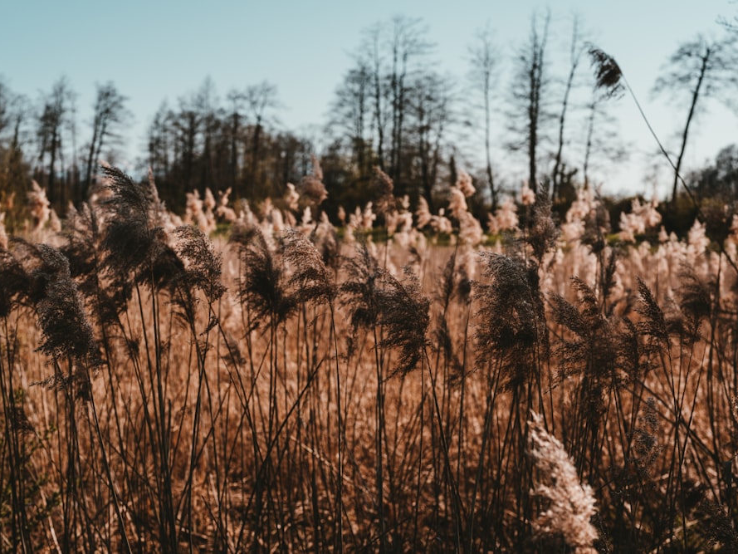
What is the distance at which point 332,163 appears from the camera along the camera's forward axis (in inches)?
1452

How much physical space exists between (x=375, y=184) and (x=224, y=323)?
4.98 feet

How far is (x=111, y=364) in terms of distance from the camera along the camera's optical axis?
346 centimetres

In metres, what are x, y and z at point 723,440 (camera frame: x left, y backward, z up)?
(-2.74, -4.72, -1.26)

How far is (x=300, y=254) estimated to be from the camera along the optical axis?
95.5 inches

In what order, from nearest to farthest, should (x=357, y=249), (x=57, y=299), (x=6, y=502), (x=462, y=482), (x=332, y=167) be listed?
(x=57, y=299) < (x=357, y=249) < (x=6, y=502) < (x=462, y=482) < (x=332, y=167)

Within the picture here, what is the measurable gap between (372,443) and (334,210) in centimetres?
3008

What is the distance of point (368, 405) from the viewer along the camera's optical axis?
4.88 meters

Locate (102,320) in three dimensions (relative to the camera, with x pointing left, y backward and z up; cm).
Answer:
(121, -279, -20)

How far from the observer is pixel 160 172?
48159 mm

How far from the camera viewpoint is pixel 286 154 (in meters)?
49.3

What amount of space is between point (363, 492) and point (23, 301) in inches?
88.9

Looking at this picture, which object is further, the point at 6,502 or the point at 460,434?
the point at 6,502

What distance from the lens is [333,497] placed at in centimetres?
395

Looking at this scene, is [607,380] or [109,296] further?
[109,296]

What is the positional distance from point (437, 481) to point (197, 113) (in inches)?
1669

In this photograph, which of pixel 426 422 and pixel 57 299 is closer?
pixel 57 299

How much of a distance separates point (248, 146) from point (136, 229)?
40.1 meters

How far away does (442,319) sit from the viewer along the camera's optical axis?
310 cm

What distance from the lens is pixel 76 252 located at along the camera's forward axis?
2974mm

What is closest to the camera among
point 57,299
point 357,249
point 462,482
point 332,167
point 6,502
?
point 57,299

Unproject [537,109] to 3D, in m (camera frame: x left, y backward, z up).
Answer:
(-9.02, -32.73, 8.98)

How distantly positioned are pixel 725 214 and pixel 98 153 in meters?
40.4
